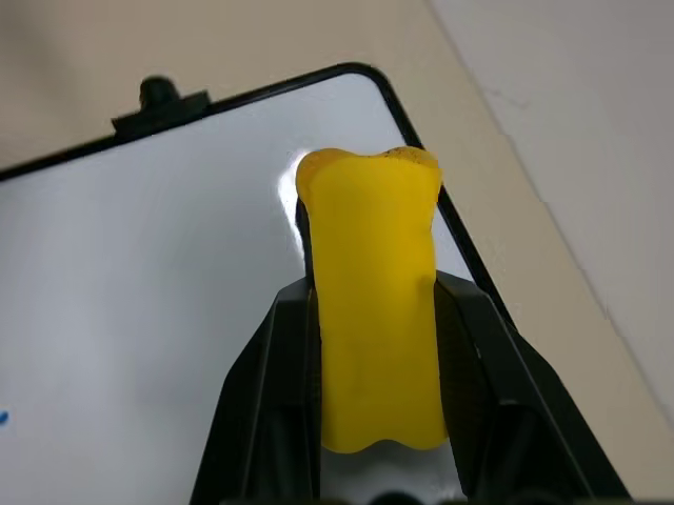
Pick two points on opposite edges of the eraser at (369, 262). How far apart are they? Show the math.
True size ≈ 6.1 cm
Opposite edges: (367, 156), (375, 442)
Apparent size = √((375 − 367)² + (442 − 156)²) = 286 px
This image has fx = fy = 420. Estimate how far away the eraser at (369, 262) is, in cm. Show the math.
Distance from the camera = focal length × true size ÷ apparent size = 420 × 6.1 ÷ 286 = 9.0 cm
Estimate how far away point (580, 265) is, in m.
0.143
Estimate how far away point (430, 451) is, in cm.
10.3
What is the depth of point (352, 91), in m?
0.144
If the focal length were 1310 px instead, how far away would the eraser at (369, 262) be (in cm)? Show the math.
Distance from the camera = focal length × true size ÷ apparent size = 1310 × 6.1 ÷ 286 = 27.9 cm
